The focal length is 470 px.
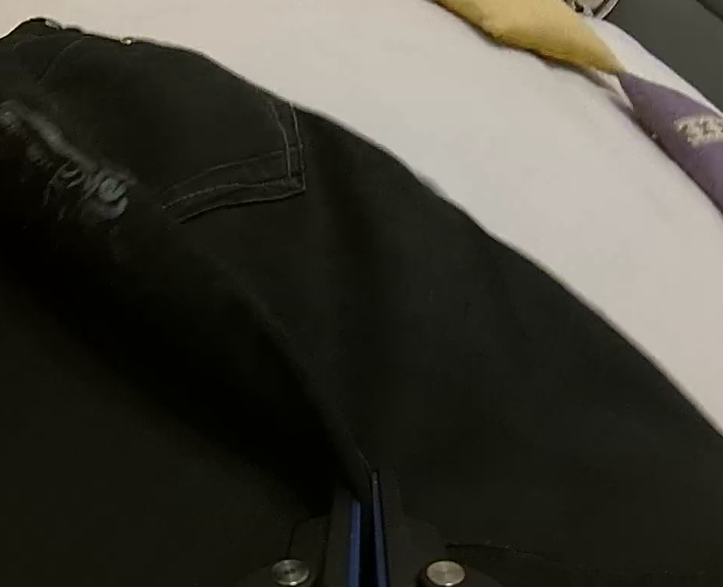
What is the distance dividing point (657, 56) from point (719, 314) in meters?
1.349

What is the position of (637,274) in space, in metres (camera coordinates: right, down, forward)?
(0.226, -0.022, 0.340)

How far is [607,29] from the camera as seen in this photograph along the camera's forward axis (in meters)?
1.128

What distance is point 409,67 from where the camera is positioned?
479 mm

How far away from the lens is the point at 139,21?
16.27 inches

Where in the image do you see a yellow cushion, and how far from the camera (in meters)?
(507, 14), 0.660 meters

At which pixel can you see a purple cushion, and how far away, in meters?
(713, 152), 0.579 meters

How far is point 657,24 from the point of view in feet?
3.836

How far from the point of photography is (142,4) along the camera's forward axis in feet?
1.491

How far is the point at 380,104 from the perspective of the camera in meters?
0.388

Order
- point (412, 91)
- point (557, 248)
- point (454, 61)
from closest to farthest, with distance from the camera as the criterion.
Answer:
point (557, 248) → point (412, 91) → point (454, 61)

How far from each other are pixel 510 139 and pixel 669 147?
1.464ft

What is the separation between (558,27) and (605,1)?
0.853 metres

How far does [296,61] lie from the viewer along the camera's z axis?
411mm

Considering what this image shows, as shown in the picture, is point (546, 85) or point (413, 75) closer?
point (413, 75)

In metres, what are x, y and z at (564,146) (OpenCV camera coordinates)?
(0.221, -0.167, 0.467)

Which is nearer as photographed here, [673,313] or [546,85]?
[673,313]

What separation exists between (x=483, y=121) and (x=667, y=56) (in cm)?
135.2

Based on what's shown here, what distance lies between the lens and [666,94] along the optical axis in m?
0.678
